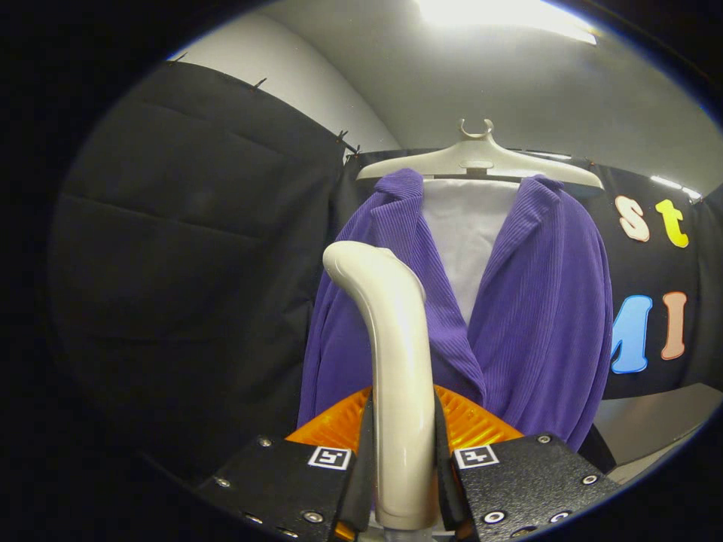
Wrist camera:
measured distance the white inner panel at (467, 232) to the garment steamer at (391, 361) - 0.21 m.
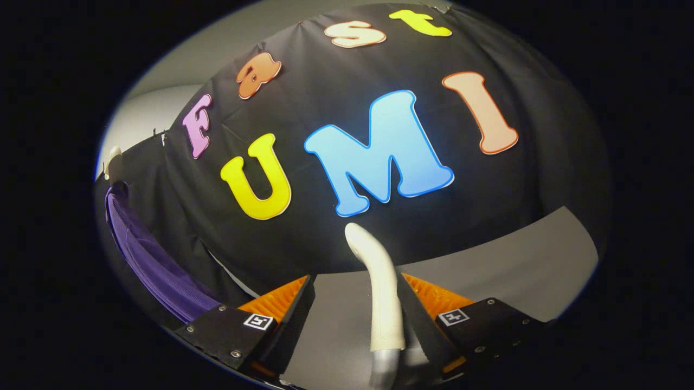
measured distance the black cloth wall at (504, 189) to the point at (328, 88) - 0.61 m.
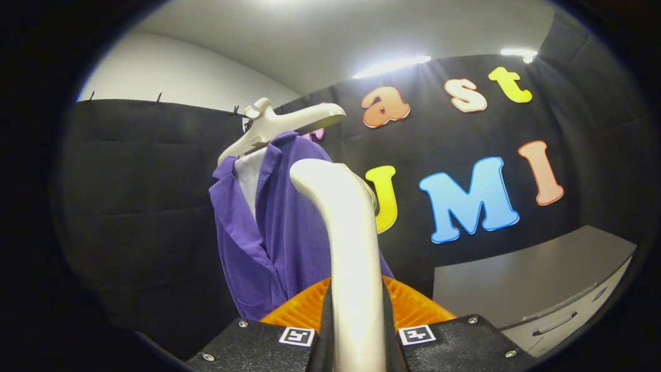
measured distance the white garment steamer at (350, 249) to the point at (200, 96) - 2.06 m.
